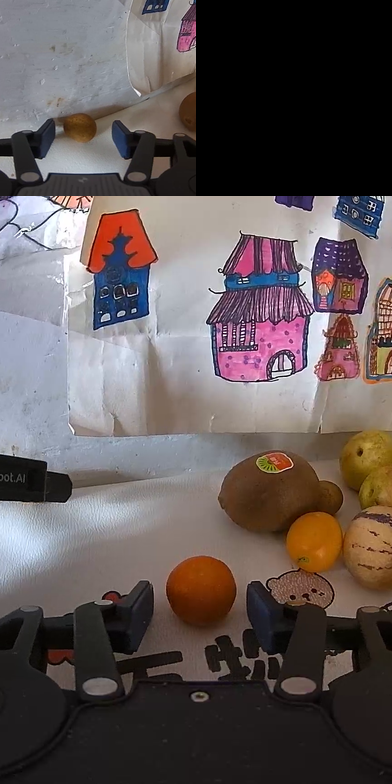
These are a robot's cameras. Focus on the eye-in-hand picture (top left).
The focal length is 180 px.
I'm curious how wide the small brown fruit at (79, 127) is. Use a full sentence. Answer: The small brown fruit at (79, 127) is roughly 1.2 inches across.
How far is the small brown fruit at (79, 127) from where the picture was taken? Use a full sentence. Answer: The distance between the lens and the small brown fruit at (79, 127) is 6.0 inches.
